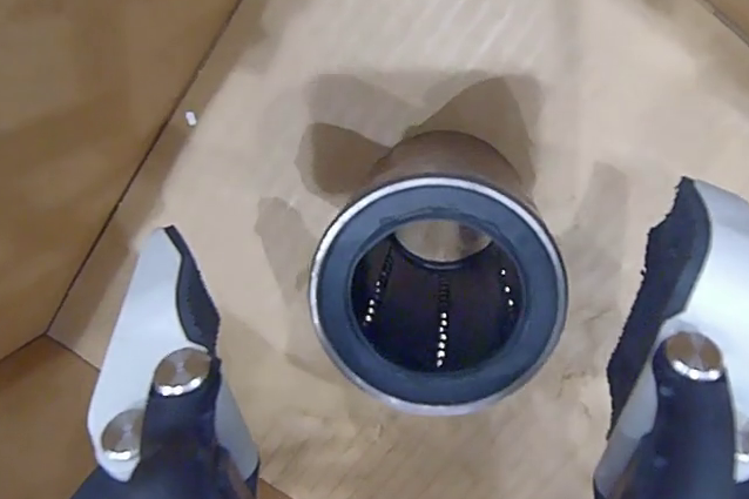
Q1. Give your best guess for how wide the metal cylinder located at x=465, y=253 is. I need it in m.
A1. Just about 0.049 meters.

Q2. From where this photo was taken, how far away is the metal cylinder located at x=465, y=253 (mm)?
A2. That's 176 millimeters.

